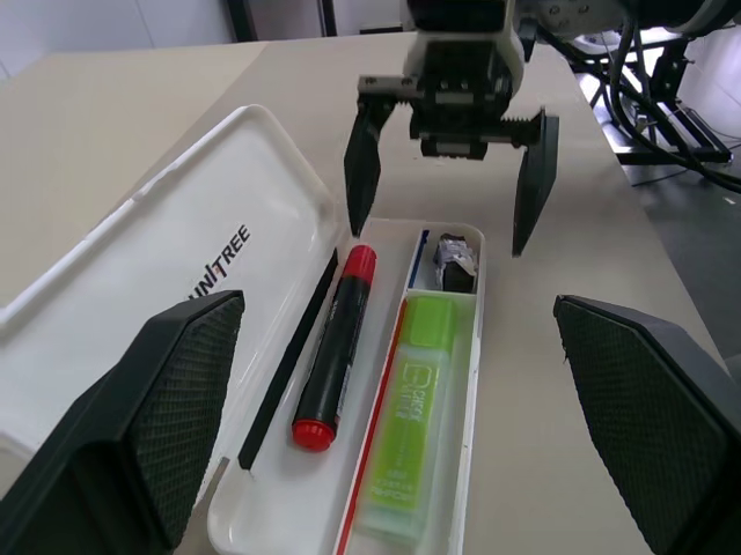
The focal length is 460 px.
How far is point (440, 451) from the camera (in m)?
0.18
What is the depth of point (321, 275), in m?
0.25
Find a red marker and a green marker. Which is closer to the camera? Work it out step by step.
Red marker: at (337, 348), depth ≈ 21.1 cm
Green marker: at (408, 434), depth ≈ 18.1 cm
Depths: 18.1 < 21.1
Answer: green marker
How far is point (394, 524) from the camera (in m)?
0.16
